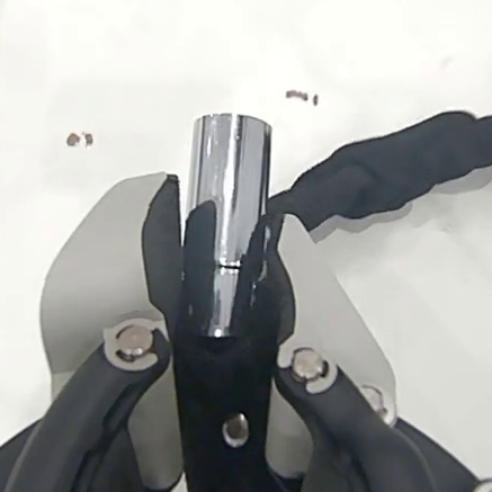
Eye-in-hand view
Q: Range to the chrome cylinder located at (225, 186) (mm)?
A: Roughly 126 millimeters
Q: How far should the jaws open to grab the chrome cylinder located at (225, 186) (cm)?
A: Roughly 1.7 centimeters
